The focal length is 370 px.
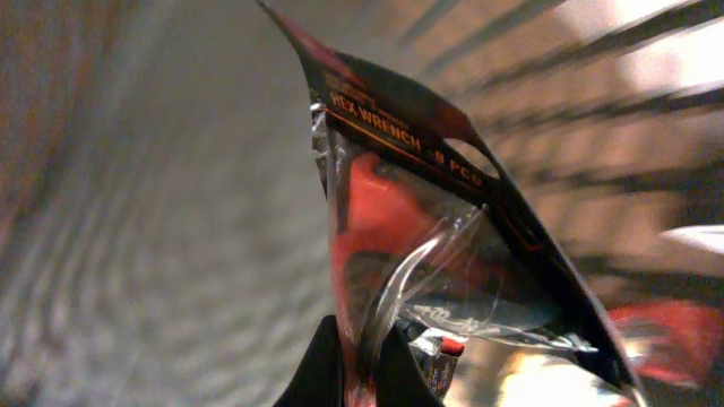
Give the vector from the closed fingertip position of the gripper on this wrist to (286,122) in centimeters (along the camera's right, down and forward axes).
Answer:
(-5.7, -9.5, 18.1)

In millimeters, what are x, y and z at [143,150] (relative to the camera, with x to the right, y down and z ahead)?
(-153, -37, 253)

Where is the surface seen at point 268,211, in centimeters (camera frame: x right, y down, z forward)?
(-7.1, 0.6, 27.7)

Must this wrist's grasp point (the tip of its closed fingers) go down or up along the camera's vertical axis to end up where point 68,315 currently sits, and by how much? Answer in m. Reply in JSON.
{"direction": "down", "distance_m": 0.039}

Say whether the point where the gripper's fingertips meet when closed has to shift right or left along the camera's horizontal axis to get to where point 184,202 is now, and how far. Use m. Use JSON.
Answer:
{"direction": "left", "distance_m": 0.128}

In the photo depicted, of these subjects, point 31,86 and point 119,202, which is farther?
point 119,202

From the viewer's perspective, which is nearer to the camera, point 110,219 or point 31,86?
point 31,86

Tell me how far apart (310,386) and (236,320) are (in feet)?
0.735

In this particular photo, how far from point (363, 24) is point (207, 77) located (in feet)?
0.397

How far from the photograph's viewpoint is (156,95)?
251mm

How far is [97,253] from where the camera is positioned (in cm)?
24.7

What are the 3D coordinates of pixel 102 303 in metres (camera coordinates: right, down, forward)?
(-0.175, 0.067, 0.244)

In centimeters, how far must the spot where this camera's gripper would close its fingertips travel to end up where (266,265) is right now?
19.1

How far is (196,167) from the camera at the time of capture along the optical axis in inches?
10.39

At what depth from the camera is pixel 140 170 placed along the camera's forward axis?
25.4 centimetres

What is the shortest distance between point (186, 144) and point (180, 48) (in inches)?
2.58

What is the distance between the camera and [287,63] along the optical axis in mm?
272

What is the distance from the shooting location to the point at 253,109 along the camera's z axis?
0.270 meters

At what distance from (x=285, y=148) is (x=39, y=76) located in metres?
0.152

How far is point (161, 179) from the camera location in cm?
25.8

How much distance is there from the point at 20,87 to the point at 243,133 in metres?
0.126

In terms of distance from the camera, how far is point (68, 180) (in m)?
0.241

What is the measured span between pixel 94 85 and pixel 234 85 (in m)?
0.088

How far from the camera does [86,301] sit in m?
0.242
